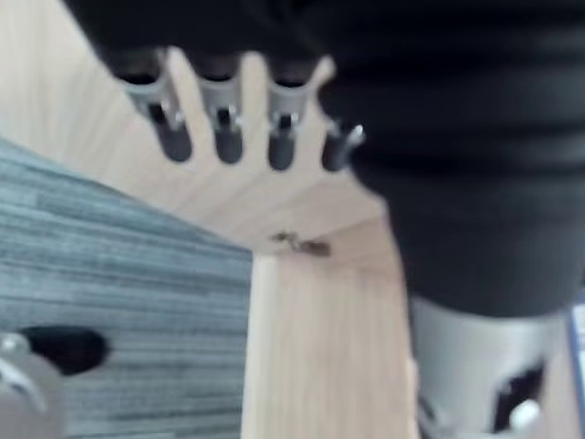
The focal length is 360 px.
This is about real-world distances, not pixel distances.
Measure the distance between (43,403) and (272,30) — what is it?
18.7 centimetres

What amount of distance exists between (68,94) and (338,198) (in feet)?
0.91

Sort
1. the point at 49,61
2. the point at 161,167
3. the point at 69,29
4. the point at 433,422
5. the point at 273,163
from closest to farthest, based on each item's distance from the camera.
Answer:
the point at 433,422
the point at 273,163
the point at 69,29
the point at 49,61
the point at 161,167

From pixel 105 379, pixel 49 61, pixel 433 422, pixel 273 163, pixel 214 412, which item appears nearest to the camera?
pixel 433 422

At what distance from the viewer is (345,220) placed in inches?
17.10

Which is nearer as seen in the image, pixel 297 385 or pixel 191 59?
pixel 191 59

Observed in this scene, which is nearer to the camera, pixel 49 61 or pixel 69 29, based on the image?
pixel 69 29

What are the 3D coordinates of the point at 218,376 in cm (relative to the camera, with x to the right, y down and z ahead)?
(-12.6, 26.8, 59.9)

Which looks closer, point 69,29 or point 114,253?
point 69,29

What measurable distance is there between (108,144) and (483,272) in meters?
0.42

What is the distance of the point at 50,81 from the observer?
0.31m

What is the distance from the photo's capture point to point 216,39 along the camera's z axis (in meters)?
0.07

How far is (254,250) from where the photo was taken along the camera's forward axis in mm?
636

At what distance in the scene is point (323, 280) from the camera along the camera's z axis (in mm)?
681

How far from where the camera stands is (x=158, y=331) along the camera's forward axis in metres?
0.56

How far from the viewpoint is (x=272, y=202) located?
0.44 meters

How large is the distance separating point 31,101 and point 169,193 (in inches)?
7.13

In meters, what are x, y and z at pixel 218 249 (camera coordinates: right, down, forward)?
(-0.137, 0.055, 0.654)

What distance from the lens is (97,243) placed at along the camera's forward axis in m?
0.55

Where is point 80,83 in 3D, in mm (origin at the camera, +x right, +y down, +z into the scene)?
(-181, -116, 306)

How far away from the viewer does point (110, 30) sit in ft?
0.24

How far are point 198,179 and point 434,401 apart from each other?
0.39 metres

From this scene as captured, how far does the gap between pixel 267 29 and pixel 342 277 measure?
0.67 meters
